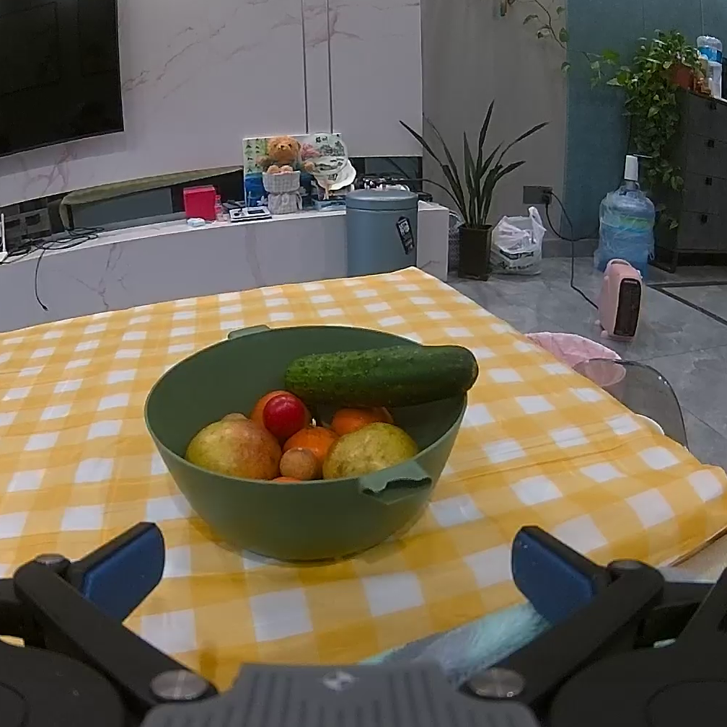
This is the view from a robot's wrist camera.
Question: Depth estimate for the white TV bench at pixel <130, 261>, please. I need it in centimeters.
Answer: 177.4

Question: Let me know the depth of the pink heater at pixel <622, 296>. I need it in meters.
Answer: 1.501

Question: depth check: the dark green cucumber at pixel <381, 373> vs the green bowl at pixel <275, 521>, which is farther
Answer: dark green cucumber

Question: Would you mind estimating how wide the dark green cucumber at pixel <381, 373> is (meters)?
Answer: 0.037

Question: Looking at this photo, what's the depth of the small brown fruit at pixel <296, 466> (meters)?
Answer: 0.331

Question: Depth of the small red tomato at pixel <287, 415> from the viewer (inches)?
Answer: 14.3

